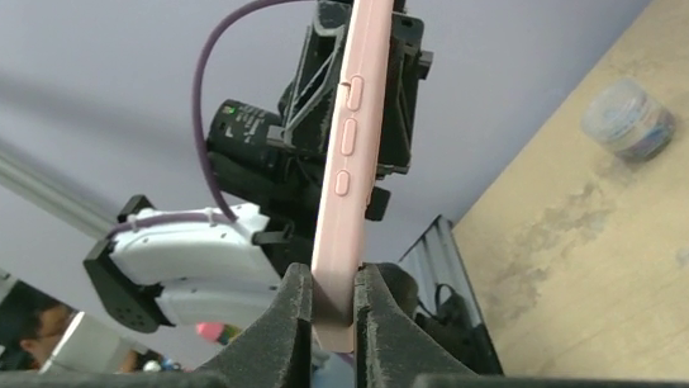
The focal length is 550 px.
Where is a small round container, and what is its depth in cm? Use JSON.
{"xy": [627, 122], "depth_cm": 47.1}
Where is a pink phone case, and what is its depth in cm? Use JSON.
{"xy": [362, 83], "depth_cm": 14.3}
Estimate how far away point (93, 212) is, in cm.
81.2
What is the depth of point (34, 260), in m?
1.04
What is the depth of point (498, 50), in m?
0.69
